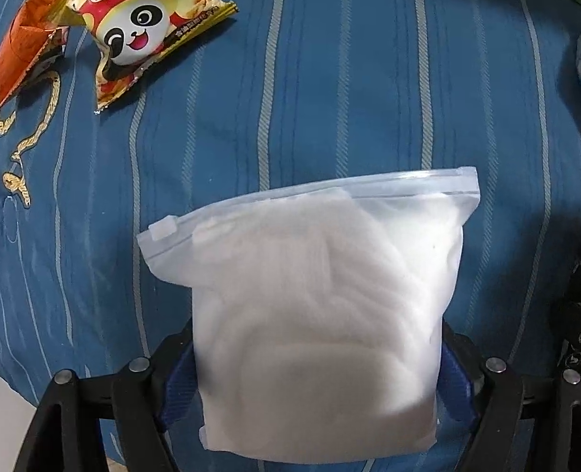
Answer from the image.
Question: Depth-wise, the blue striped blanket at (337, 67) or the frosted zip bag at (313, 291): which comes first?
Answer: frosted zip bag

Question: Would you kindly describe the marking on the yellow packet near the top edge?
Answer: It has a cartoon animal face, white and black with rosy cheeks.

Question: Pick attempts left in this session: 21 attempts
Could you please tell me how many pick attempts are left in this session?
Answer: There are 21 attempts left in this session.

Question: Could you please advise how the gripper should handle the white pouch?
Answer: Hold it gently with even pressure, since its soft, flexible sides could crease or slip.

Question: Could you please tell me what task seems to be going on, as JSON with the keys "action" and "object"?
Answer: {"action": "grasping or positioning to grasp", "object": "white zip-top pouch"}

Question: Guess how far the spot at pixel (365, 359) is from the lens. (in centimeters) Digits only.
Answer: 7.7

